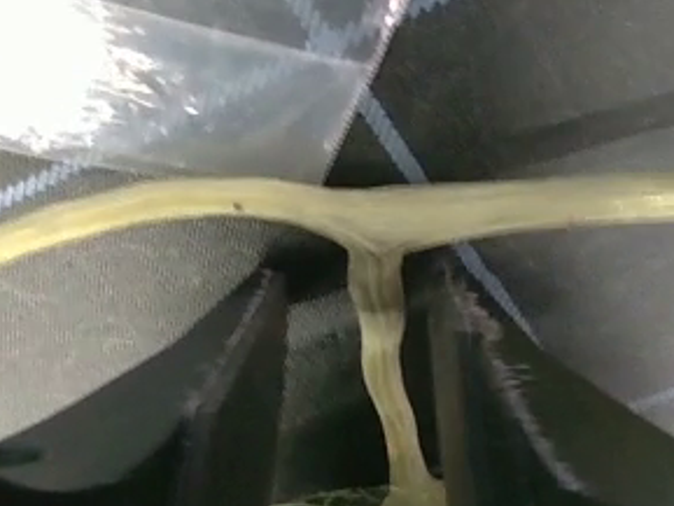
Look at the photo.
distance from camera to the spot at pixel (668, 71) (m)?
Around 0.124 metres.

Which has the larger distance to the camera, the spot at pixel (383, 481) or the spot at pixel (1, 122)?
The farther one is the spot at pixel (383, 481).

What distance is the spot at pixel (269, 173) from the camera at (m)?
Maybe 0.134 metres.

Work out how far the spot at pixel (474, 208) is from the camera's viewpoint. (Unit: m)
I'd estimate 0.133 metres.

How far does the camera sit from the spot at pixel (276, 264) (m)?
Roughly 0.150 metres from the viewpoint.

